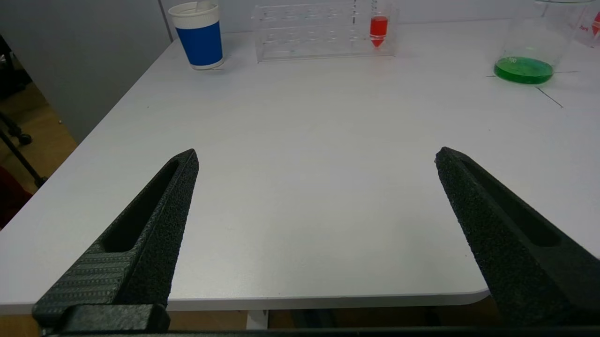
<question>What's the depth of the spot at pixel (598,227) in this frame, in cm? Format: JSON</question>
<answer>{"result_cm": 24.4}</answer>
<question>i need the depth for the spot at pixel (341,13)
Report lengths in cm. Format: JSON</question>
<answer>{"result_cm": 62.9}</answer>
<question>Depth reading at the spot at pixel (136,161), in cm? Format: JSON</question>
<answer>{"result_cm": 34.6}</answer>
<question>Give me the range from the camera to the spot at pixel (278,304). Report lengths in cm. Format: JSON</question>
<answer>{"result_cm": 22.0}</answer>
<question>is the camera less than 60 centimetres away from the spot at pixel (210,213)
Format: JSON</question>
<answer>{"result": true}</answer>
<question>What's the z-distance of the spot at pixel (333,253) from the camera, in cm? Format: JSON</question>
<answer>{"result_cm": 24.2}</answer>
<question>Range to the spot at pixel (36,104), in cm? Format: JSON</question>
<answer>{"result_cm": 235.9}</answer>
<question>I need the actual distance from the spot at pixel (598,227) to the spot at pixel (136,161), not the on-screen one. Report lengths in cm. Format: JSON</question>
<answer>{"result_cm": 44.5}</answer>
